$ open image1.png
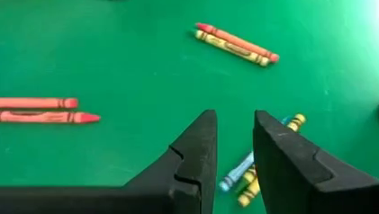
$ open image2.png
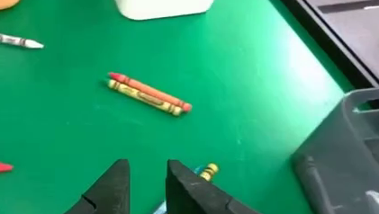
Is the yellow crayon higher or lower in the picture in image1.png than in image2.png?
higher

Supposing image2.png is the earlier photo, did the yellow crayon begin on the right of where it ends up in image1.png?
no

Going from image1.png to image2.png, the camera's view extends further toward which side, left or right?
right

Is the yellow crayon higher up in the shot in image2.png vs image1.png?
no

